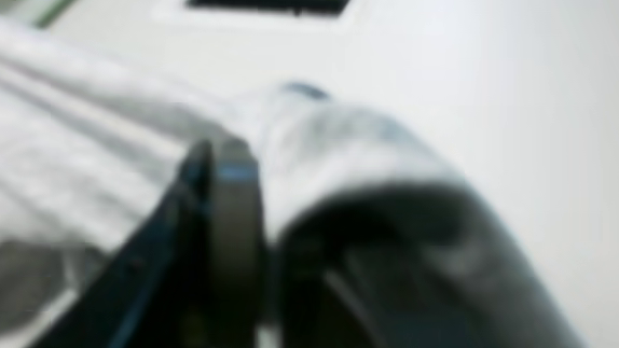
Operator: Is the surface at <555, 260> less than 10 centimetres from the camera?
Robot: Nope.
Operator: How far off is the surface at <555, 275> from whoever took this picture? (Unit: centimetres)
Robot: It's about 33.7 centimetres away.
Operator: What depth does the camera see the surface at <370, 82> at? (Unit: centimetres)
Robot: I'd estimate 45.3 centimetres.
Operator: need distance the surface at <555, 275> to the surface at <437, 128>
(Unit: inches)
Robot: Around 5.0 inches.
